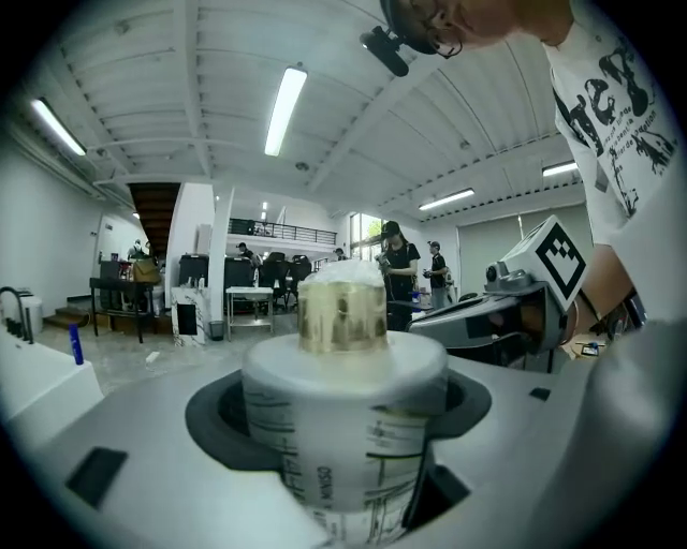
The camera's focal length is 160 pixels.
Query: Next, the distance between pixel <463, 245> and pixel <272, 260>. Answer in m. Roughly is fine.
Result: 5.4 m
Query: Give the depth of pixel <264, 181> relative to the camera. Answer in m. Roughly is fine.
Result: 2.9 m
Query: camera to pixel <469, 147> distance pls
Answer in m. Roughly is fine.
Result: 1.8 m
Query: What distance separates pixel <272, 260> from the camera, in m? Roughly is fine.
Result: 3.0 m
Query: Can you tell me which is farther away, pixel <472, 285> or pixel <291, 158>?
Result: pixel <472, 285>
